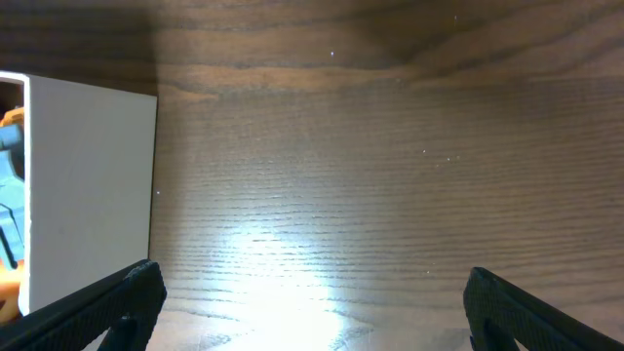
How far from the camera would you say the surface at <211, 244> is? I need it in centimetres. Around 24.9 centimeters.
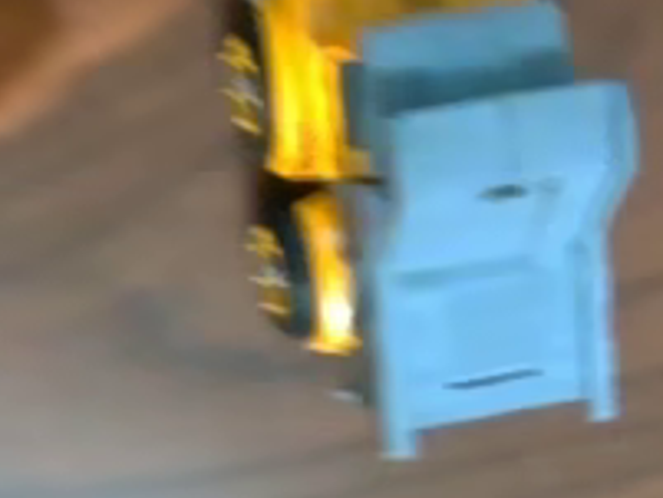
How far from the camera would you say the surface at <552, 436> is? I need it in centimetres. Around 29.7 centimeters.
